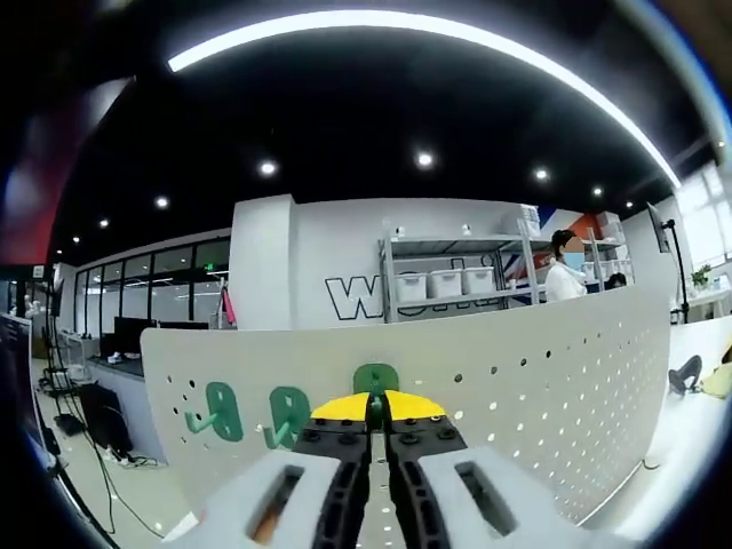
Give the 3D distance separating pixel (205, 368) and pixel (342, 249). A rough figure will do.
about 9 feet

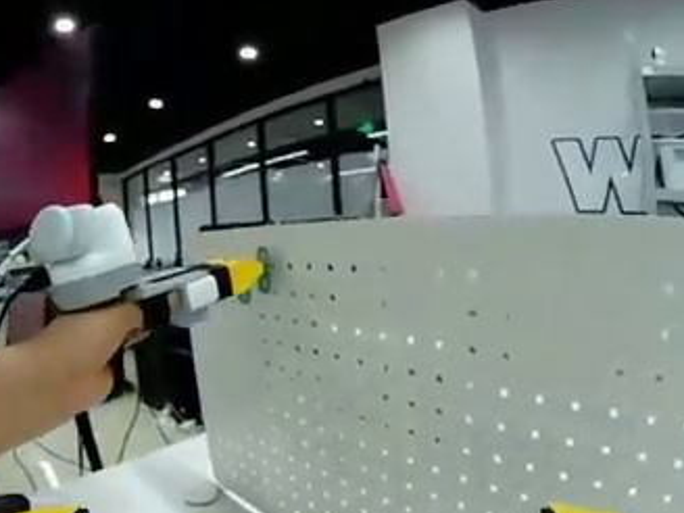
Give the 3D distance separating pixel (612, 211) and pixel (42, 424). A rough figure will do.
about 9 feet

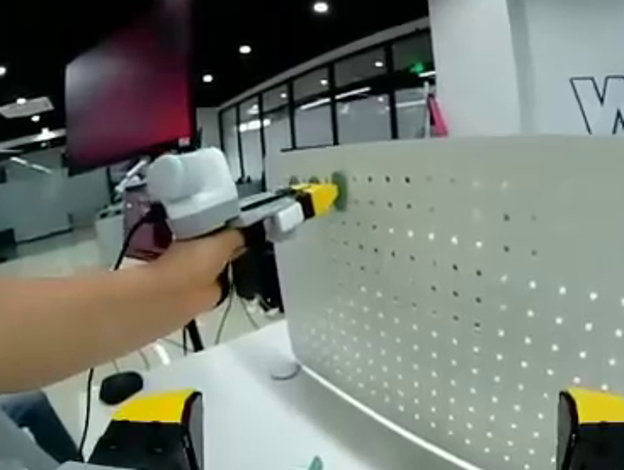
Give the 3D distance separating pixel (296, 79) and pixel (539, 130). A rough figure will do.
about 13 feet

